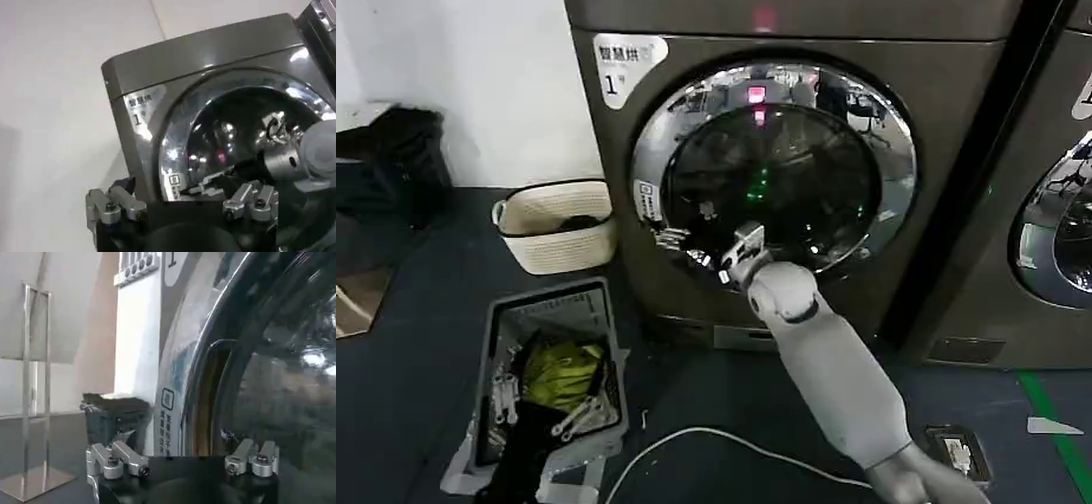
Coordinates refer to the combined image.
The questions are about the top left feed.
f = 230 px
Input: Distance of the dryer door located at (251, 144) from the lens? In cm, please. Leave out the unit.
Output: 67.1
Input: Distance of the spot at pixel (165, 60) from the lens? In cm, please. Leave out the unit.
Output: 69.7
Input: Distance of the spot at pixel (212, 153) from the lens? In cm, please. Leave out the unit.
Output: 65.9
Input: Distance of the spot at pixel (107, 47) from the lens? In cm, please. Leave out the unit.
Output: 175.3
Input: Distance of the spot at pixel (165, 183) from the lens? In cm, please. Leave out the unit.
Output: 56.3
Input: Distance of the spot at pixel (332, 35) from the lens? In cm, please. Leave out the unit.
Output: 77.8
